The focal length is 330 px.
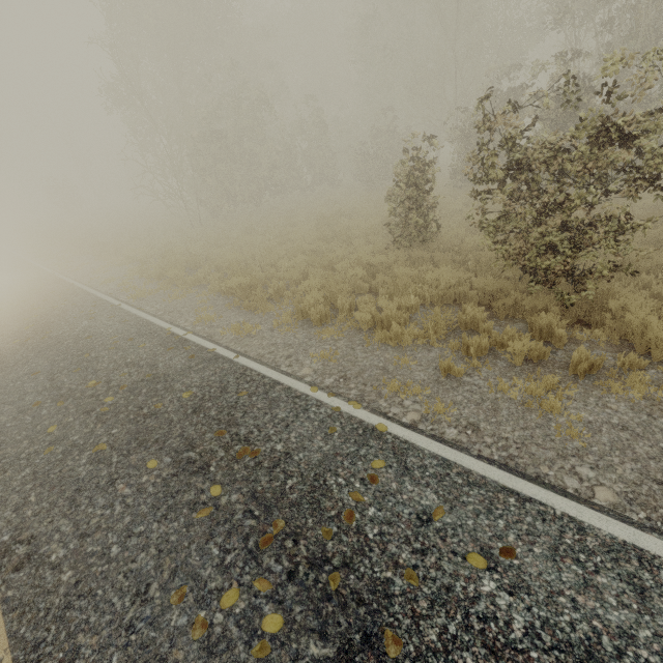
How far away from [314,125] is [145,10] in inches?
457

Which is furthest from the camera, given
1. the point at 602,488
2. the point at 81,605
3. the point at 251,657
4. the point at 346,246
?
the point at 346,246

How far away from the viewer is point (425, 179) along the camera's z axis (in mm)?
8344

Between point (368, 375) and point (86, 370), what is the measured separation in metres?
5.30

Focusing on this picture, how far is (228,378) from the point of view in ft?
17.8

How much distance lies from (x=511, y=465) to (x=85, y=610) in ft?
13.4

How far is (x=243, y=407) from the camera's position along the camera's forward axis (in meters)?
4.71

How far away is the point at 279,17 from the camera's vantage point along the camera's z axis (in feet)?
101

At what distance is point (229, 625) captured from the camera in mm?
2469

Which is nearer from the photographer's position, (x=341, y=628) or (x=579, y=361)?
(x=341, y=628)

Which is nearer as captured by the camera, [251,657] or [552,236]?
[251,657]

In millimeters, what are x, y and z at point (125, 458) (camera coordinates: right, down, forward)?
(-2544, 1570, 4102)

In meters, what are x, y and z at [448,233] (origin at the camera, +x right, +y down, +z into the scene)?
(3.58, -3.01, 10.20)

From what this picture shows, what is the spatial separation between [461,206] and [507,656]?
45.6 ft

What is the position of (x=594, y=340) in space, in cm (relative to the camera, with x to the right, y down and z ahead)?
(417, 14, 527)

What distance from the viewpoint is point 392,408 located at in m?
4.53

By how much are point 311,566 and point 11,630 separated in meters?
2.41

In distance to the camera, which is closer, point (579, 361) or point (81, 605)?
point (81, 605)

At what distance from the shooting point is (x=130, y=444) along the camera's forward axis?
170 inches

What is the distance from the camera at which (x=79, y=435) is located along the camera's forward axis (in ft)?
15.1

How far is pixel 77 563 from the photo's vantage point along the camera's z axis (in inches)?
120

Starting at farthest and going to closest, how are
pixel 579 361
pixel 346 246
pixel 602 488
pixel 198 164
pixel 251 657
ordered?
pixel 198 164, pixel 346 246, pixel 579 361, pixel 602 488, pixel 251 657

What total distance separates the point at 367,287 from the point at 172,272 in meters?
6.28
